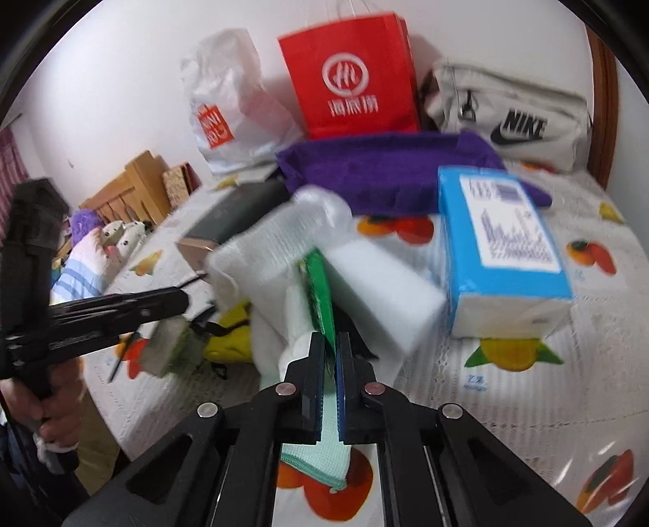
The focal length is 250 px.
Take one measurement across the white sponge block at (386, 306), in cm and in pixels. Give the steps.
Real span ≈ 7.4 cm
Endpoints: (325, 261), (425, 335)
Span in pixels = sqrt((425 - 325)^2 + (335 - 261)^2) = 124 px
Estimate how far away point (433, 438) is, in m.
0.06
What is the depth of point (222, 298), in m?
0.16
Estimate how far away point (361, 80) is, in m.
0.35
